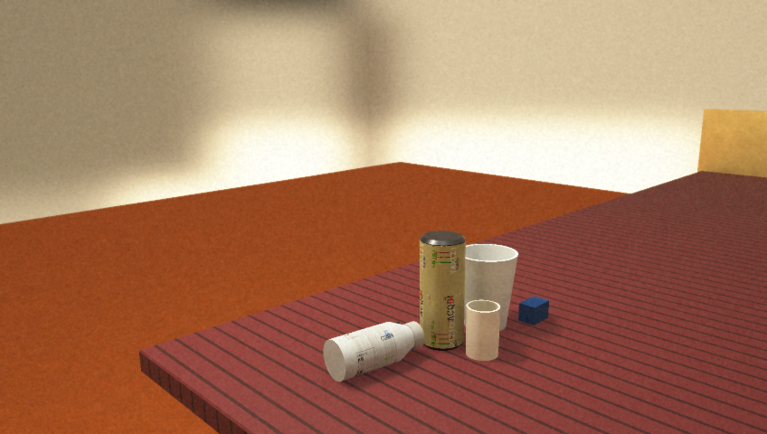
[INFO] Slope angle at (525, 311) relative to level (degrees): 90
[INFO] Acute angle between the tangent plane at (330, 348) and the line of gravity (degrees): 0
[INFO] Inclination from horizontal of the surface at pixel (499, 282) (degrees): 83
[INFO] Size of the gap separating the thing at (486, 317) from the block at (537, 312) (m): 0.09
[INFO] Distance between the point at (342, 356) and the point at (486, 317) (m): 0.17
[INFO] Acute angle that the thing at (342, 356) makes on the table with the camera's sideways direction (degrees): 36
